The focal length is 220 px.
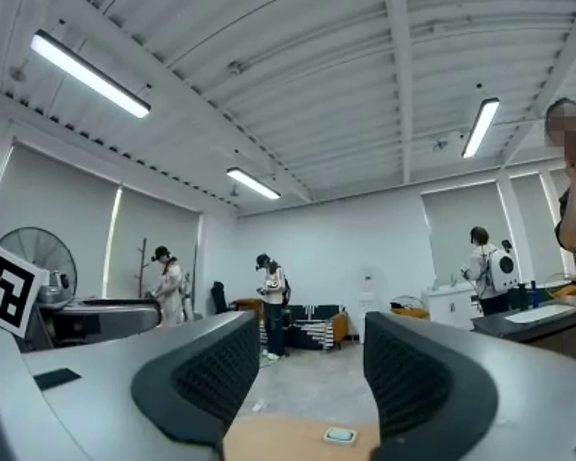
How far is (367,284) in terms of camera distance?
349.0 cm

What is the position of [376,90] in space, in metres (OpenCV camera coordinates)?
(0.848, -1.365, 1.782)

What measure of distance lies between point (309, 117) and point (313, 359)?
3.08 metres

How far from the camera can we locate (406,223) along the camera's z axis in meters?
3.55

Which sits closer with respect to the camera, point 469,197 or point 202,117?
point 202,117

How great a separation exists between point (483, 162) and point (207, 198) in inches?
208.49

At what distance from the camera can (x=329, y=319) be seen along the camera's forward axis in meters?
3.66

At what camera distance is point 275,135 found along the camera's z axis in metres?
2.58

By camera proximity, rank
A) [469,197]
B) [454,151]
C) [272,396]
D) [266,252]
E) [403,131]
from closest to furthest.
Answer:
[272,396]
[403,131]
[454,151]
[469,197]
[266,252]

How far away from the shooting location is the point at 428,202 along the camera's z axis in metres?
3.44

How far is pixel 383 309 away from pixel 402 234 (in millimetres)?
1322

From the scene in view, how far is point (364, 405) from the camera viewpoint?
1566 millimetres

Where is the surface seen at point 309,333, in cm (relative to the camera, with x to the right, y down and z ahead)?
(30.4, 161.0, 329.2)

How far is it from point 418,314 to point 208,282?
3658 mm

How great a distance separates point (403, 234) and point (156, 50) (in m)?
4.13

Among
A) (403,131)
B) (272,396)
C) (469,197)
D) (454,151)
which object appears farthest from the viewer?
(469,197)

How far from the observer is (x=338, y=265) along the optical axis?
3948mm

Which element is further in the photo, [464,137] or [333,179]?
[333,179]

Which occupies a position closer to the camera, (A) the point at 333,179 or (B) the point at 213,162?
(B) the point at 213,162

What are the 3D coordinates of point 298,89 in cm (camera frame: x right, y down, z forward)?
(8.1, -133.7, 183.2)

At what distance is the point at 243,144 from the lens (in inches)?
99.05

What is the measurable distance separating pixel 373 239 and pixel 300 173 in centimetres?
174.2

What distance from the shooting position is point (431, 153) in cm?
284.1
